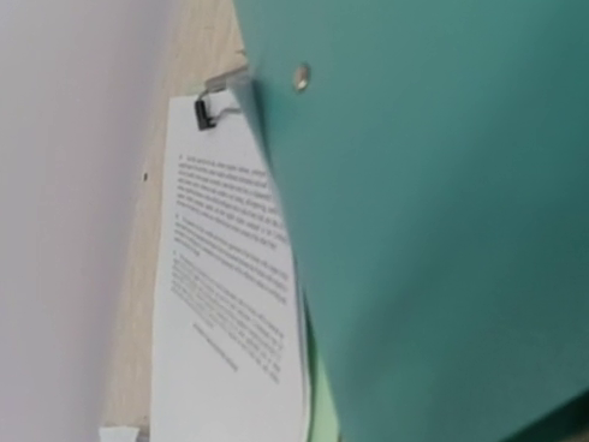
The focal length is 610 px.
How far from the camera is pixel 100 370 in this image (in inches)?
26.91

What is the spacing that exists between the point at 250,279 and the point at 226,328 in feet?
0.128

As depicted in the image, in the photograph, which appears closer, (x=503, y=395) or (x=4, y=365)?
(x=503, y=395)

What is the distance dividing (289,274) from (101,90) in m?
0.338

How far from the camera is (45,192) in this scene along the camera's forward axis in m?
0.528

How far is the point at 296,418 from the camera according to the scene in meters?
0.207

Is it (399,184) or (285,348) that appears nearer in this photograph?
(399,184)

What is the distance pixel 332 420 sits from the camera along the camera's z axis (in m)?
0.185

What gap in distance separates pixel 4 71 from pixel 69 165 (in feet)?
0.333

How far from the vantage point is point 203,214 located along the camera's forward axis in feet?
1.028

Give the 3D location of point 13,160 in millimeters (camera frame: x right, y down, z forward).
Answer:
(-241, -52, 500)

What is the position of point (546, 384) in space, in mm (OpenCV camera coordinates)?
(39, 26, 90)

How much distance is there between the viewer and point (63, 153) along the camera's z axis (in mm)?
511

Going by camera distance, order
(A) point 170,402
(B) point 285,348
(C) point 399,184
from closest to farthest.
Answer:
(C) point 399,184 < (B) point 285,348 < (A) point 170,402

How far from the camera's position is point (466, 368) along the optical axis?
0.105m

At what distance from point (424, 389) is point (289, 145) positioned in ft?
0.281

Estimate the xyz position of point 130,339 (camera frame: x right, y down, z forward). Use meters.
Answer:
(-0.146, 0.105, 0.533)

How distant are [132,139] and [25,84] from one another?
0.103 m

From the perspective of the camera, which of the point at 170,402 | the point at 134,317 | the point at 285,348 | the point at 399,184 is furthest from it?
the point at 134,317

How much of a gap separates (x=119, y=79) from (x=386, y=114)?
400 mm

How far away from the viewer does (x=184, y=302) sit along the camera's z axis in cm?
34.1

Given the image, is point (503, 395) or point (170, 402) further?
point (170, 402)

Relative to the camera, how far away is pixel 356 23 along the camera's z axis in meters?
0.150
